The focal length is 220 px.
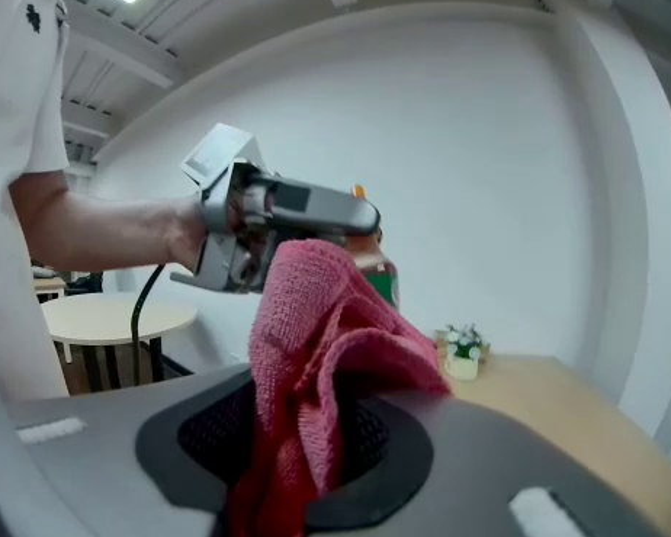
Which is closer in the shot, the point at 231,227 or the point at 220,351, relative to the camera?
the point at 231,227

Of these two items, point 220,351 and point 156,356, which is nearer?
point 156,356

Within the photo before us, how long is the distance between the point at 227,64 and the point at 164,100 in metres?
0.90

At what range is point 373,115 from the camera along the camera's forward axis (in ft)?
3.25

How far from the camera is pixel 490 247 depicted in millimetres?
906

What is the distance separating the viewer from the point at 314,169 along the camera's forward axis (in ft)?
3.61

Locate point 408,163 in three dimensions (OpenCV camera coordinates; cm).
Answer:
(35.8, -48.5, 97.4)

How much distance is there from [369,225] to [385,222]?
0.92 metres

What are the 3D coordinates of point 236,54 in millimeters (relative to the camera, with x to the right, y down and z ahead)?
(-699, -1710, 1169)

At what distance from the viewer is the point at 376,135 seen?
3.280ft

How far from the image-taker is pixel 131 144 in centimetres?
163.2

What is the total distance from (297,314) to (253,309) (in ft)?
4.18

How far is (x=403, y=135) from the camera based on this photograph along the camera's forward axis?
0.97 metres

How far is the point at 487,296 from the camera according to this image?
920 millimetres

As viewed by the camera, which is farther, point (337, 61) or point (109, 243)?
point (337, 61)

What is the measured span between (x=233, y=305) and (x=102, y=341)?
78.5 centimetres

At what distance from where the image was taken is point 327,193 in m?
0.15
